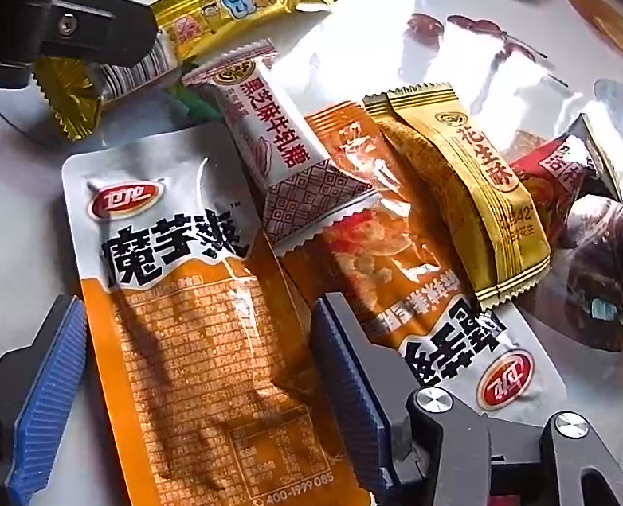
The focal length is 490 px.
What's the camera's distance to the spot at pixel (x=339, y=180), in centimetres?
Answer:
13 centimetres.
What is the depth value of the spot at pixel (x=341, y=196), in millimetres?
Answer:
The spot at pixel (x=341, y=196) sits about 135 millimetres away.
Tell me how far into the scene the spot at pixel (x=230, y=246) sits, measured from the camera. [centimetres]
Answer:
Close to 13 centimetres.
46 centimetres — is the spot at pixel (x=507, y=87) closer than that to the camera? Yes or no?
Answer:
Yes
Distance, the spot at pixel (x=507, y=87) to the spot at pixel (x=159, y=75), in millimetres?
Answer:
roughly 150 millimetres
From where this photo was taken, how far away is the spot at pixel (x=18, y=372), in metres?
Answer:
0.08 metres or so.
